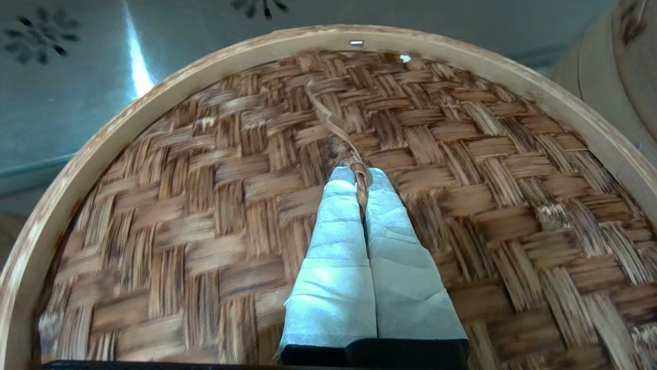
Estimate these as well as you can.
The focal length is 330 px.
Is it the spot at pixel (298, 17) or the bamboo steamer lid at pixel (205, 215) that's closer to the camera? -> Pretty sure it's the bamboo steamer lid at pixel (205, 215).
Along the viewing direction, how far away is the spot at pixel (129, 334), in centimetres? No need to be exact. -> I'd say 12 centimetres.
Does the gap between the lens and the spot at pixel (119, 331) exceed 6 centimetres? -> Yes
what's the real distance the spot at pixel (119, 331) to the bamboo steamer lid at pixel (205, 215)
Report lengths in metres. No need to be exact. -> Looks like 0.05 metres.
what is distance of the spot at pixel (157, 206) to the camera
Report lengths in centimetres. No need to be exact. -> I'd say 15 centimetres.
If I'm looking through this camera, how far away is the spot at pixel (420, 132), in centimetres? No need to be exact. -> Its depth is about 17 centimetres.
